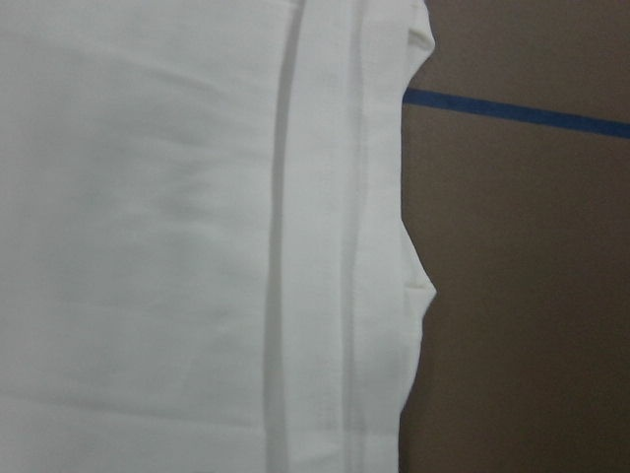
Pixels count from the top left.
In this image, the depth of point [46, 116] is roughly 22.2 centimetres.
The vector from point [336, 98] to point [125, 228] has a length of 12.7 centimetres.
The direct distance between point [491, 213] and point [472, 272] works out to 3.5 centimetres.
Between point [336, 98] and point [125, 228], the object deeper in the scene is point [336, 98].
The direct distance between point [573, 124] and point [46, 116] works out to 28.6 centimetres.
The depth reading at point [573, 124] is 26.6 centimetres.
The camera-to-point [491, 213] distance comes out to 24.3 centimetres.
